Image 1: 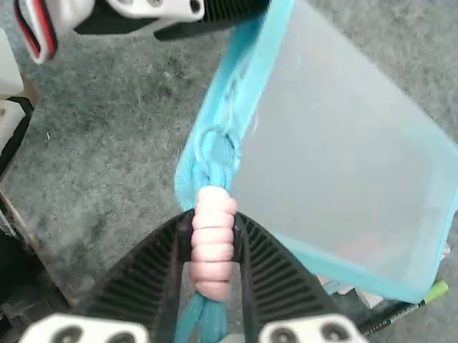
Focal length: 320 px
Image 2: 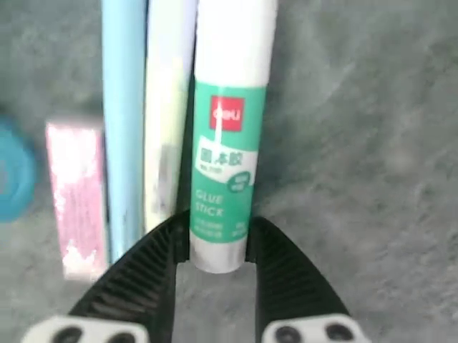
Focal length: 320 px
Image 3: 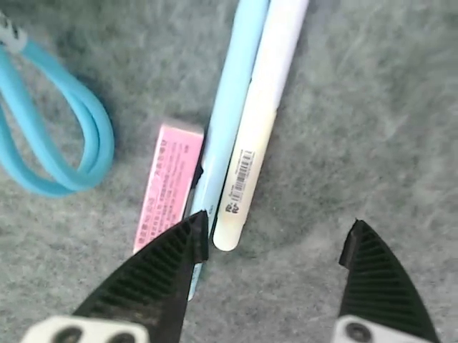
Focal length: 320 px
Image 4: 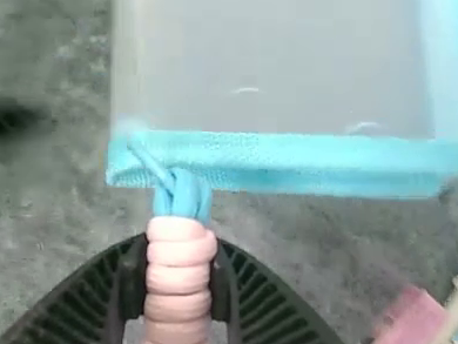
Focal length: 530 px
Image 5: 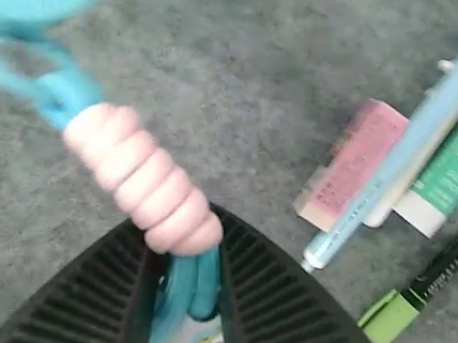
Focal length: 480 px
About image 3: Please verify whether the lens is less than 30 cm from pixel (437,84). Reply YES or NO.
YES
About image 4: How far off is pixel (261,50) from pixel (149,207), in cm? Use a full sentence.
The straight-line distance between pixel (149,207) and pixel (261,50) is 8.2 cm.
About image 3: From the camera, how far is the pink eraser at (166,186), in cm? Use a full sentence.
The range from the camera to the pink eraser at (166,186) is 12.3 cm.
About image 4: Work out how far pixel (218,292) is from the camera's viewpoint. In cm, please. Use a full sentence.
The distance from the camera to pixel (218,292) is 12.1 cm.
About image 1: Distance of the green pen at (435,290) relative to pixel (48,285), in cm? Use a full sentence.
As the crow flies, pixel (48,285) to the green pen at (435,290) is 30.8 cm.
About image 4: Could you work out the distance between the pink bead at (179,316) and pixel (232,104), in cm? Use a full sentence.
Between the pink bead at (179,316) and pixel (232,104), the distance is 10.6 cm.
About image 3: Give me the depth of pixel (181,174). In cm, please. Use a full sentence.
The picture puts pixel (181,174) at a depth of 12.2 cm.
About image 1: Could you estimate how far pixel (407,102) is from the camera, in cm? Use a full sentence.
The picture puts pixel (407,102) at a depth of 26.7 cm.
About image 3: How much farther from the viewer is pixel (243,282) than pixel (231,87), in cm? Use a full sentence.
The distance from the camera to pixel (243,282) exceeds that to pixel (231,87) by 3.7 cm.
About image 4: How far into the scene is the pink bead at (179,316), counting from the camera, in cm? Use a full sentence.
From the lens, the pink bead at (179,316) is about 12.1 cm away.
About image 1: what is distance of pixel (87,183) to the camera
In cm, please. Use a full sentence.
Pixel (87,183) appears at a camera distance of 23.3 cm.
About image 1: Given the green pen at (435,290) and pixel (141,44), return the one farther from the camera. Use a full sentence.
Between the green pen at (435,290) and pixel (141,44), the object deeper in the scene is the green pen at (435,290).
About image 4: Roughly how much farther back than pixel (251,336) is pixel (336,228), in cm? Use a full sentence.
The distance from the camera to pixel (336,228) exceeds that to pixel (251,336) by 14.3 cm.
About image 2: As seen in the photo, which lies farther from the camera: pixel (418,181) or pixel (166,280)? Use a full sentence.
In terms of distance to the camera, between pixel (418,181) and pixel (166,280) the larger belongs to pixel (418,181).
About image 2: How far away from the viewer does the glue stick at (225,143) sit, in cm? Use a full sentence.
The glue stick at (225,143) is at a depth of 8.8 cm.
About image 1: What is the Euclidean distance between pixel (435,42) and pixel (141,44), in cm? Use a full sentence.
Pixel (141,44) lies at a distance from pixel (435,42) of about 24.0 cm.
